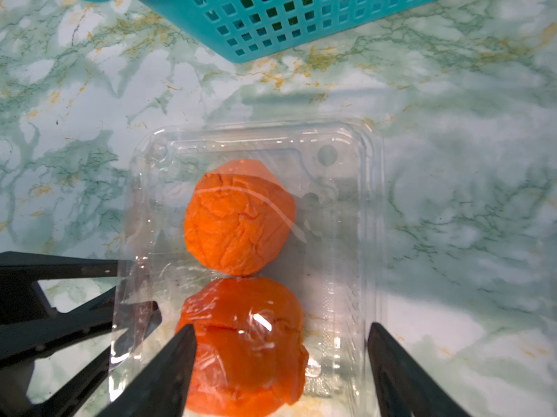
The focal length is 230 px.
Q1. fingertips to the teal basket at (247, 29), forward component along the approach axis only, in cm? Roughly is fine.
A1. 12 centimetres

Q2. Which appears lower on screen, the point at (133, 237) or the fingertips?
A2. The fingertips

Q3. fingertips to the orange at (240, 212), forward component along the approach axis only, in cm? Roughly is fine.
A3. 5 centimetres

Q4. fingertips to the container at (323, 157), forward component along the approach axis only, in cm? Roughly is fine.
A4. 11 centimetres

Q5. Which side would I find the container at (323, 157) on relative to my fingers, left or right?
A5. Right

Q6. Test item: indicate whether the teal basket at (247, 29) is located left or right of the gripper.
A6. Left

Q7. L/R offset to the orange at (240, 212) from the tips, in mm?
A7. Left: 19 millimetres

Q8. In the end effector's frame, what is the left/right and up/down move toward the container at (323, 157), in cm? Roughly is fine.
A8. Right: 4 centimetres, up: 4 centimetres

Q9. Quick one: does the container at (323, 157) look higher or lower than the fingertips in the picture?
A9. Higher

